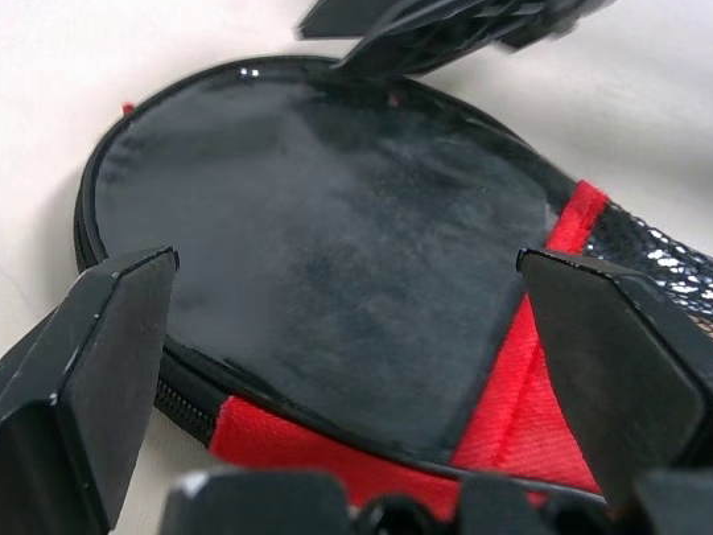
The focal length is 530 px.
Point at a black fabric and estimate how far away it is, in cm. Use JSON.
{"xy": [347, 221], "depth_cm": 17.7}
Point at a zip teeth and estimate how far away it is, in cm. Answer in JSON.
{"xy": [182, 412], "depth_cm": 13.2}
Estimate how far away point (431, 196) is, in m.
0.194
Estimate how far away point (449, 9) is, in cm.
18.0
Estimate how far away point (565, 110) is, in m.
0.270
